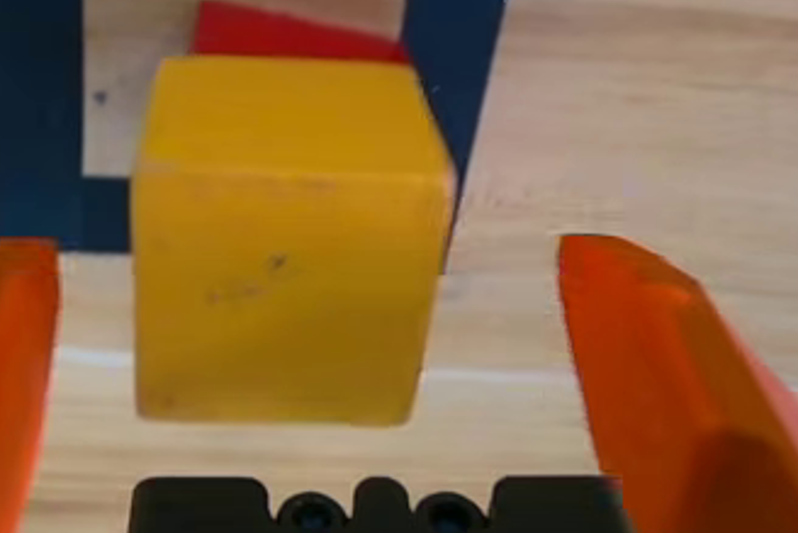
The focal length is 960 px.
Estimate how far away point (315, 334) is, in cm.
12.6
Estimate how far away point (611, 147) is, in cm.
20.2
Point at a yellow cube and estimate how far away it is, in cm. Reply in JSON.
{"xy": [290, 178], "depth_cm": 11.4}
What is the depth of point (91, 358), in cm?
22.7
